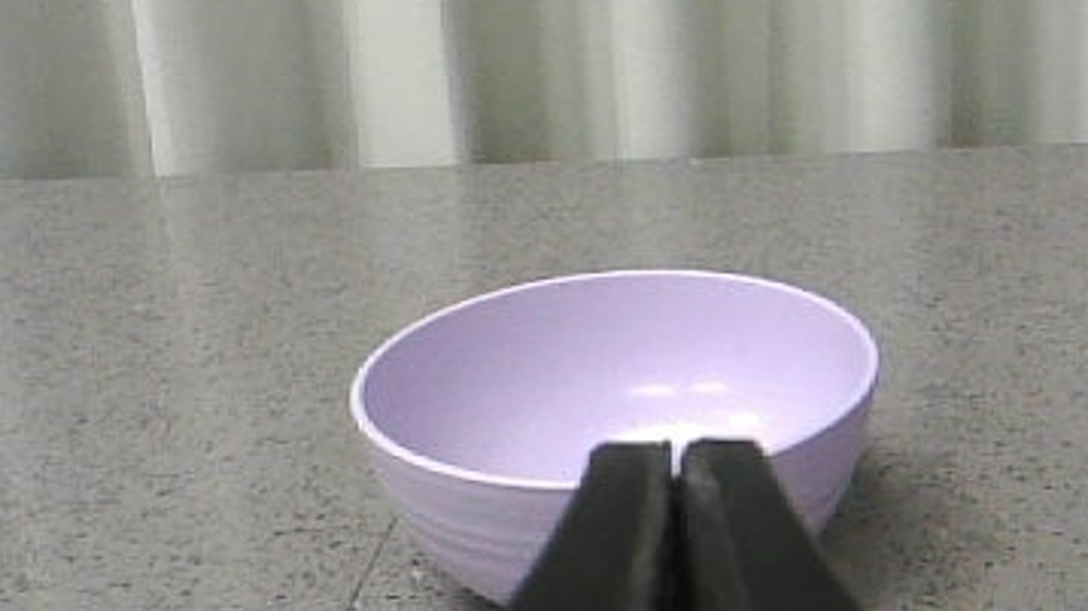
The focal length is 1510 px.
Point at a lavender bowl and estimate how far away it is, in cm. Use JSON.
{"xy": [481, 405], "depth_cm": 42.0}
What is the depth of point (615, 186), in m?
0.738
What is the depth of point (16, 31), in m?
0.826
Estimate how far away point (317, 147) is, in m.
0.840
